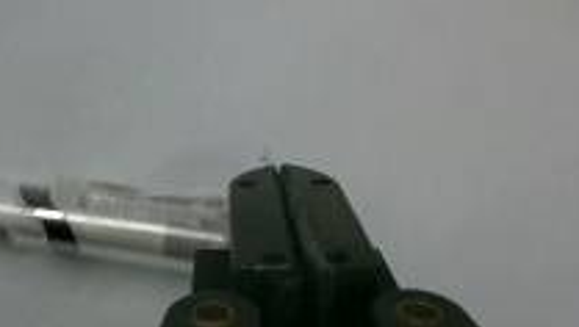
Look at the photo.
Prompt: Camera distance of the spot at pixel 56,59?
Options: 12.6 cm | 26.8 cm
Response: 12.6 cm

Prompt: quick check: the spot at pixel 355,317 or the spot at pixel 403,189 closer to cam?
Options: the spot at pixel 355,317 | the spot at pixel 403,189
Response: the spot at pixel 355,317

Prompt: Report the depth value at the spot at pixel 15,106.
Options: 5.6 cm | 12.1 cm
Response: 12.1 cm

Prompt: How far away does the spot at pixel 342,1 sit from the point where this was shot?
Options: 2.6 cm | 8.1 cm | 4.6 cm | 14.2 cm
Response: 14.2 cm

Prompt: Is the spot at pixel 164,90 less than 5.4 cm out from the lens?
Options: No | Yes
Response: No

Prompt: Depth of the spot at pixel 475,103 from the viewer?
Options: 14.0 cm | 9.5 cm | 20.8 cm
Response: 14.0 cm

